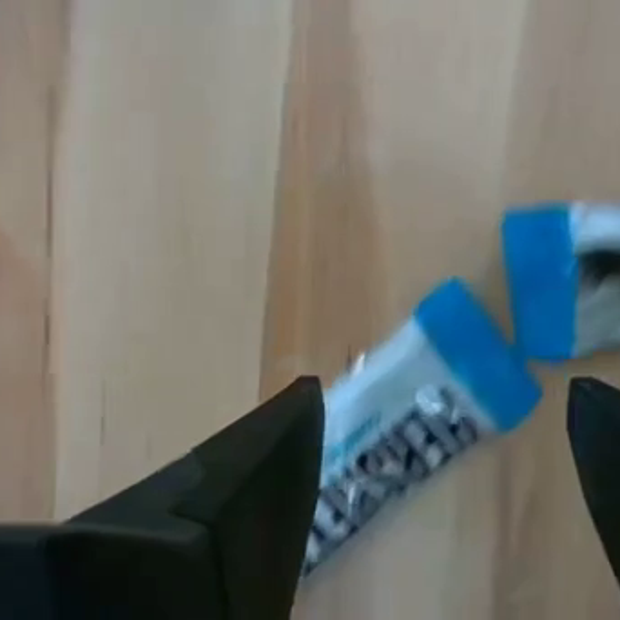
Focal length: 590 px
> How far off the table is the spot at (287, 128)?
0.0 inches.
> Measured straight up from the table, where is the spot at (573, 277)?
0.6 inches.
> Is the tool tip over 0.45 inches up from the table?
Yes.
